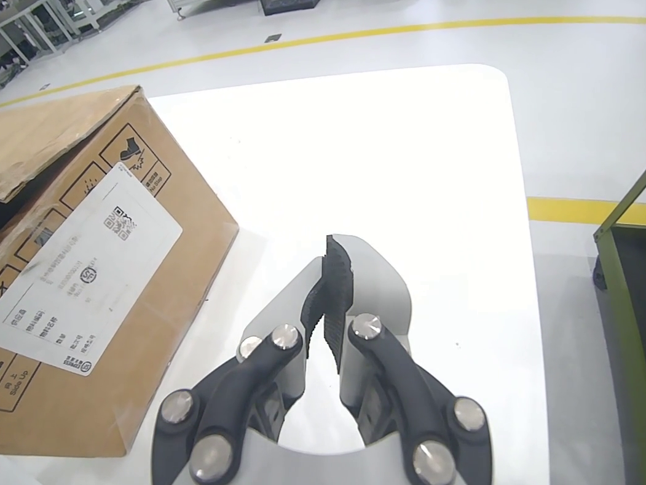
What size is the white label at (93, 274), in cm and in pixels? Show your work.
Real size ≈ 13.0 cm
Endpoints: (28, 355), (155, 199)
Size in the image = √((155 − 28)² + (355 − 199)²) = 201 px
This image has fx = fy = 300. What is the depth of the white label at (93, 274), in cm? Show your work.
Depth = focal length × real size / size in the image = 300 × 13.0 / 201 = 19.4 cm
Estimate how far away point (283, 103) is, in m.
0.46
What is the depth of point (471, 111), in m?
0.35
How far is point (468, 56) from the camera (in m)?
1.51
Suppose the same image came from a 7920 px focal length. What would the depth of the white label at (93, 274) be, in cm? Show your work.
Depth = focal length × real size / size in the image = 7920 × 13.0 / 201 = 512.2 cm
